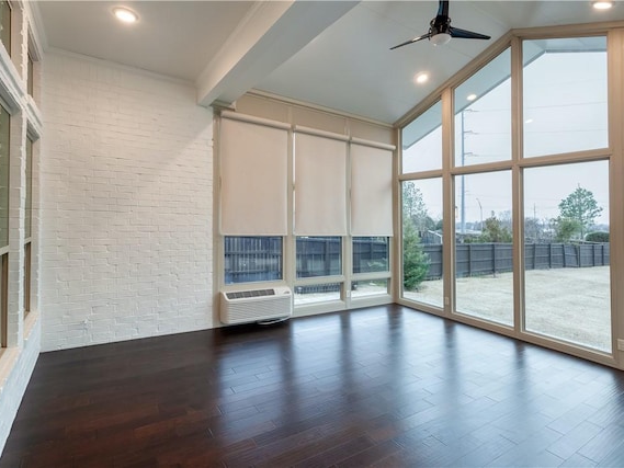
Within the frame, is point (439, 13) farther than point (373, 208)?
No

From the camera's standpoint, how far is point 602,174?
3.40m

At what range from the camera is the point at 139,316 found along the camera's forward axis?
3.86 meters

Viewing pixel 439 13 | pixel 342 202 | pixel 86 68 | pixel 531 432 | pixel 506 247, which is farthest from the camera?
pixel 342 202

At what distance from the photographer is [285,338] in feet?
13.1

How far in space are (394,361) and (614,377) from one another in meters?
1.97

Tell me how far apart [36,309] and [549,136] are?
229 inches

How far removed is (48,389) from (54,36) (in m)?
3.24

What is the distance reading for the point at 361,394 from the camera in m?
2.63

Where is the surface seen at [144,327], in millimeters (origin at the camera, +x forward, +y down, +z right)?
(3898, 1103, -1983)

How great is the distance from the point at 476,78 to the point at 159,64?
13.6ft

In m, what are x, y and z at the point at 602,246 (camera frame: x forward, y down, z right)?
(3.41, 0.13, 3.08)

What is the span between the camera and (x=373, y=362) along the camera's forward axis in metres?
3.26

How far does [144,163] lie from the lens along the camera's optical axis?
3.86 metres

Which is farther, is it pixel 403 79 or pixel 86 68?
pixel 403 79

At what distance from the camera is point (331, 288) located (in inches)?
209

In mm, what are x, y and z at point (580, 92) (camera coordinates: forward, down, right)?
(3574, -1565, 2975)

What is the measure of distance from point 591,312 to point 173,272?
4779 mm

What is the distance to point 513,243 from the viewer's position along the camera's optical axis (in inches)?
162

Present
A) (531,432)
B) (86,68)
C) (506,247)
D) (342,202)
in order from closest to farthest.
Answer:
(531,432), (86,68), (506,247), (342,202)

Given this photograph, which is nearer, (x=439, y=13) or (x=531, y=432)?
(x=531, y=432)

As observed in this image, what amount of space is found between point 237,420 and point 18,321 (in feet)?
5.52

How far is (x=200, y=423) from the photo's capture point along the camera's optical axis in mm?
2244
